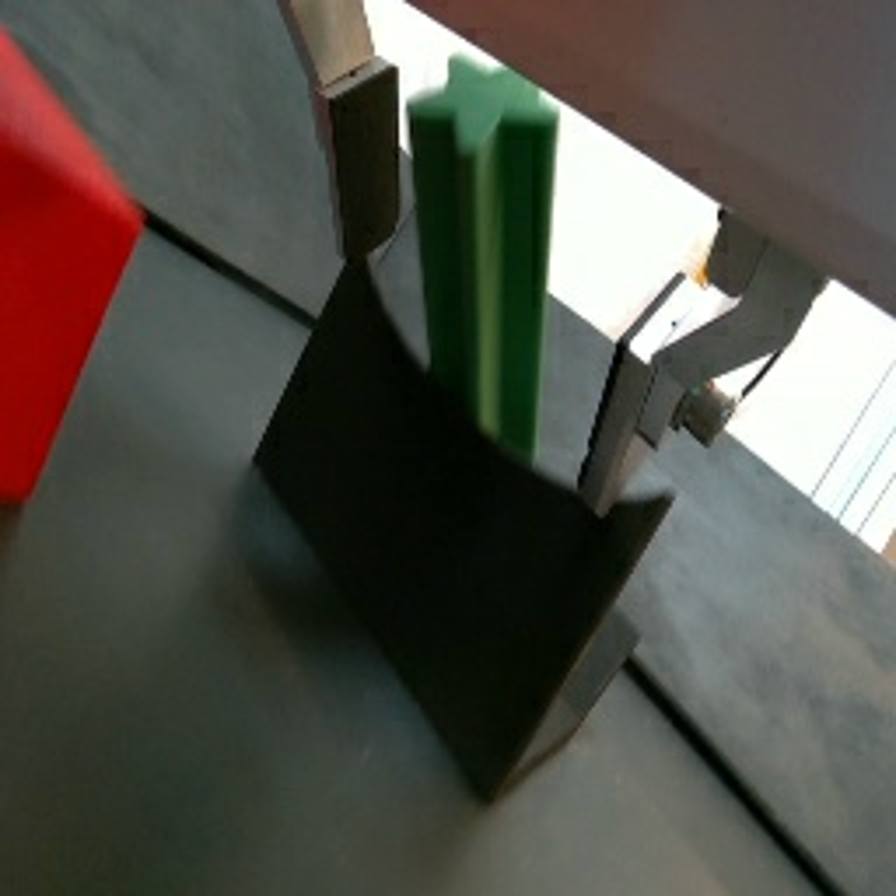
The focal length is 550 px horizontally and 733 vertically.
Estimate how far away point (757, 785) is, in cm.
30.0
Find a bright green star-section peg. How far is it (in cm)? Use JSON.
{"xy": [484, 145], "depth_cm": 11.5}
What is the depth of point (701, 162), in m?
0.067
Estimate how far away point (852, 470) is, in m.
0.463
